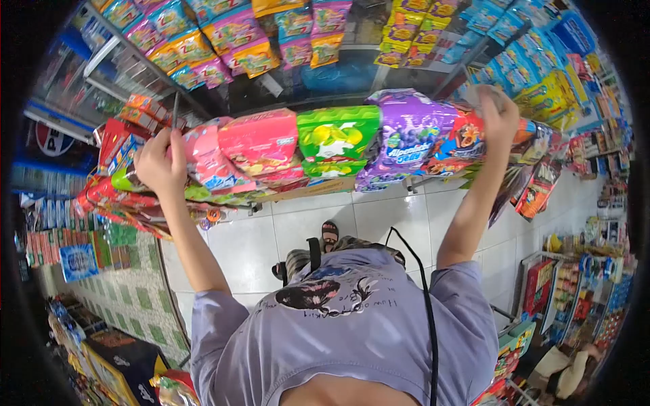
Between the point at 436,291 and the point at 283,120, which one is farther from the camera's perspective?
the point at 436,291

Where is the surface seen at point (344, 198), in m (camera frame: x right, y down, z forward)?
(0.100, -0.051, 1.283)

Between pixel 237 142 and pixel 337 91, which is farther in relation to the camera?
pixel 337 91

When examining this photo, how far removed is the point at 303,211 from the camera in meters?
1.27

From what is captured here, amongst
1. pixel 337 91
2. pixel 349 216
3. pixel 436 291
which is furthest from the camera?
pixel 349 216

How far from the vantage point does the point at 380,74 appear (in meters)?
0.68

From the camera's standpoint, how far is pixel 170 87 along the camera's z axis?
46.3cm

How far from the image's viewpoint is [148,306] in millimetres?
1183

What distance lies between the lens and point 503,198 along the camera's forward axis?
15.87 inches

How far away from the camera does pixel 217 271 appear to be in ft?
0.97

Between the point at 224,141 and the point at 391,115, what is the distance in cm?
18.8

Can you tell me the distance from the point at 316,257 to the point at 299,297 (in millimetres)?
218

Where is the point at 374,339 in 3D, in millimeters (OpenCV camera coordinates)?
(43, 123, 159)

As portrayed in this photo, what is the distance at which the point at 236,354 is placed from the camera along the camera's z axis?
0.526 feet

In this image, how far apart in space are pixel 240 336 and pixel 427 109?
1.100ft

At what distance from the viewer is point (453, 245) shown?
29.3cm

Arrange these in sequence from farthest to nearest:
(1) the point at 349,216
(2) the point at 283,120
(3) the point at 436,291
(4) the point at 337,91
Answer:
(1) the point at 349,216 > (4) the point at 337,91 > (3) the point at 436,291 > (2) the point at 283,120

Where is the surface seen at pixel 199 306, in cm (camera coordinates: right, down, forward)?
(-20.6, 16.0, 25.5)

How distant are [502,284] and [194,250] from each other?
2095 mm

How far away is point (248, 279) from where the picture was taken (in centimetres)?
123.8

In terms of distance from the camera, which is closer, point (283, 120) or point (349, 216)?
point (283, 120)

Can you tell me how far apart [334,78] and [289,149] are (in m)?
0.72

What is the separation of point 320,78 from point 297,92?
0.413ft
